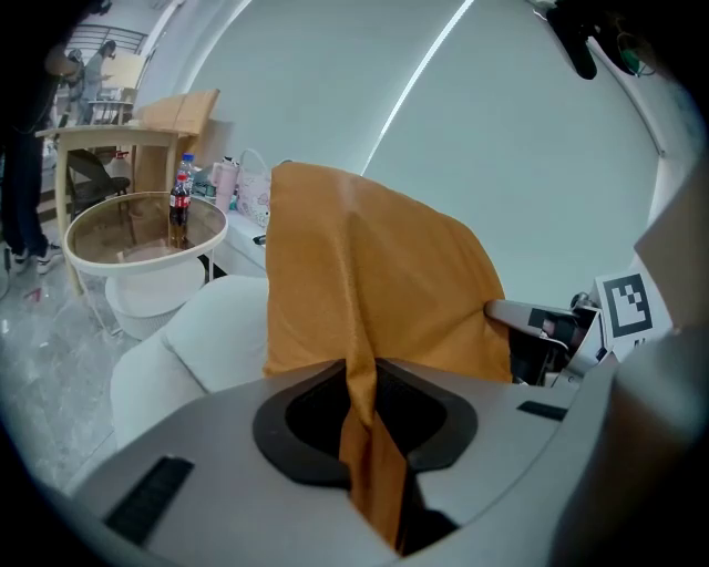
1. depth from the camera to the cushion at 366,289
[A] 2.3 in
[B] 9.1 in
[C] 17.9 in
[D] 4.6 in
[D] 4.6 in
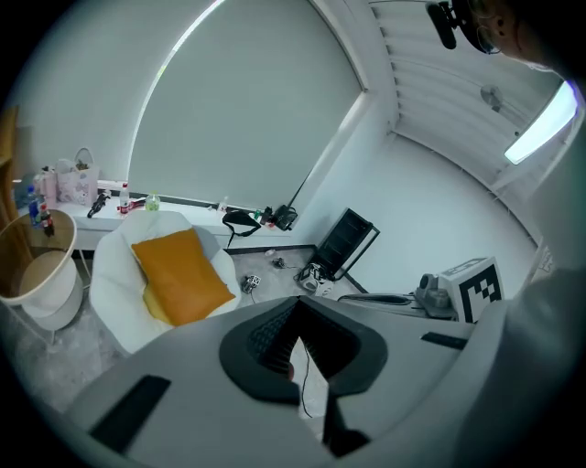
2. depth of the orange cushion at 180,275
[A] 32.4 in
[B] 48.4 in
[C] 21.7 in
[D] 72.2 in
[C] 21.7 in
